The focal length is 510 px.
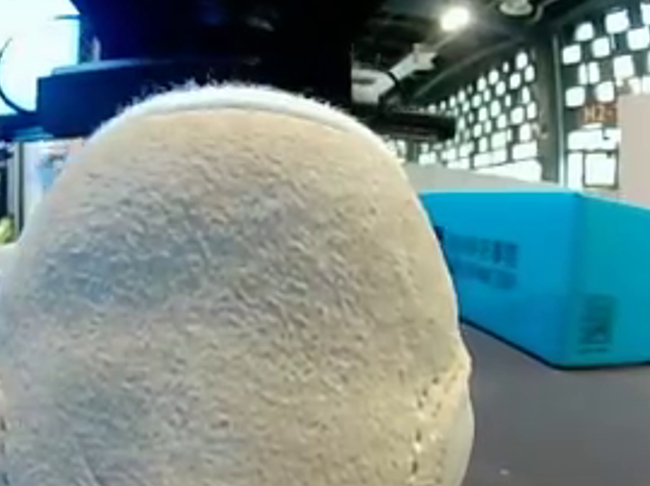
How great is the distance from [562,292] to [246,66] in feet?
1.15

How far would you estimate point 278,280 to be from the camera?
57mm

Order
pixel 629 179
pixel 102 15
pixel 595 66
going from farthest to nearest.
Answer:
pixel 595 66 > pixel 629 179 > pixel 102 15

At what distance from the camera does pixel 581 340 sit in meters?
0.38

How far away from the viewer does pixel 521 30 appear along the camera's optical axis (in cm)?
626.8

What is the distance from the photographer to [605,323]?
383 mm

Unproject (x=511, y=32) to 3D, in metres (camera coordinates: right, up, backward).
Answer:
(2.656, 3.014, -6.343)

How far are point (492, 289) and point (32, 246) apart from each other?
48.4 cm

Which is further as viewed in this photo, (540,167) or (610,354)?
(540,167)

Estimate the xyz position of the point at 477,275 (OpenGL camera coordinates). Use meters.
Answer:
(0.163, -0.029, -0.524)

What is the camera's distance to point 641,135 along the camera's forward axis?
195.87 inches

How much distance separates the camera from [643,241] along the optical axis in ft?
1.27

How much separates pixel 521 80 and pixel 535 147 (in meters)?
1.02

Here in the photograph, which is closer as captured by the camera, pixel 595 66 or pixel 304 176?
pixel 304 176

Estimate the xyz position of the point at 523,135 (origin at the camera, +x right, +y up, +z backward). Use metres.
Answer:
(2.779, 1.582, -6.632)

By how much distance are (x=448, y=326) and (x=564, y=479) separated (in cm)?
19.0

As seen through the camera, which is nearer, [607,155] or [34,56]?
[34,56]

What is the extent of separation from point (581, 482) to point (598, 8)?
7030 mm

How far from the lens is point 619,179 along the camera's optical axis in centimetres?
527.7

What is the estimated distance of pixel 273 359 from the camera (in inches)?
2.14

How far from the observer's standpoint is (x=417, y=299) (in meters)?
0.06

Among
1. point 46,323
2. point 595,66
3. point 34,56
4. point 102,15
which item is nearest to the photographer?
point 46,323

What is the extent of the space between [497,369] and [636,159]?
596.1 centimetres
